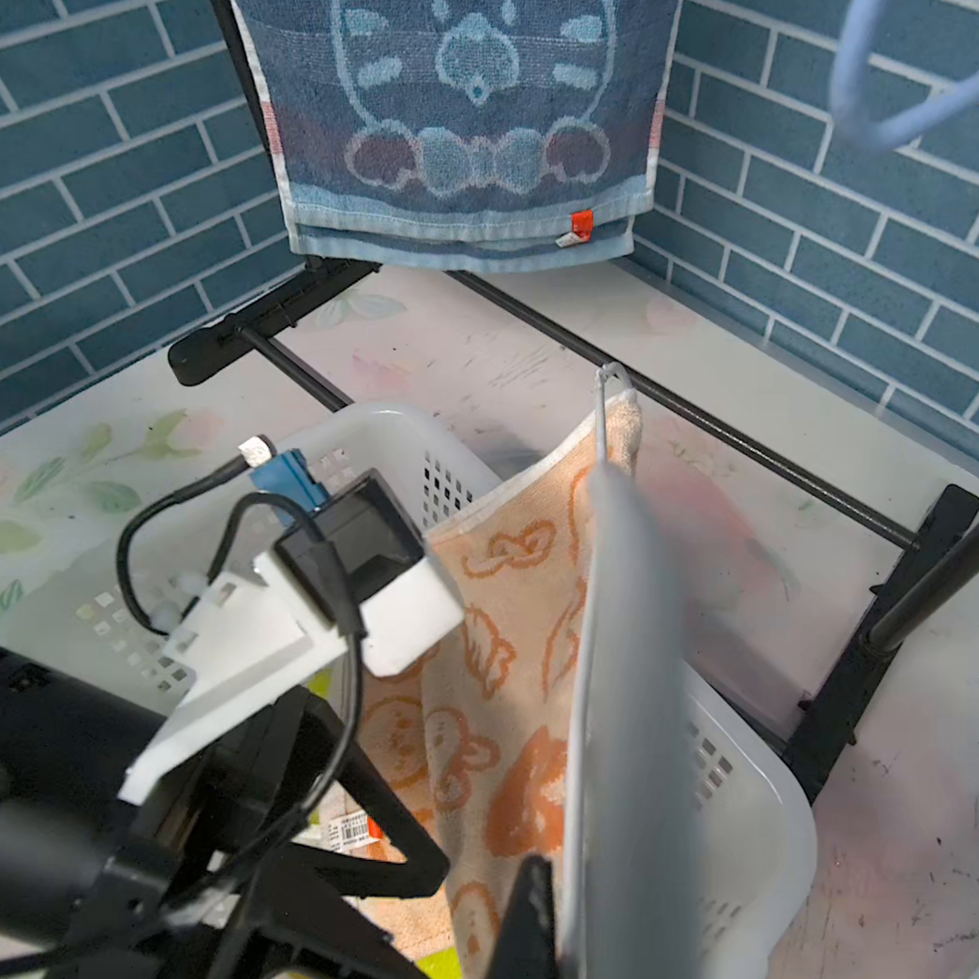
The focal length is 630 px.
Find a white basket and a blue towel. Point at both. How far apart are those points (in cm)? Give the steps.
White basket: pixel (69, 619), depth ≈ 34.0 cm
Blue towel: pixel (463, 68), depth ≈ 34.7 cm
Gap across the image ≈ 35.2 cm
Depth gap = 34.7 - 34.0 = 0.7 cm
Total distance = √(gap across the image² + depth gap²) = √(35.2² + 0.7²) = 35.2 cm
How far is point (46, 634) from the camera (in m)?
0.334
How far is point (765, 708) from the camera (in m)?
0.406
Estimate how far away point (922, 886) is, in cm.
35.1
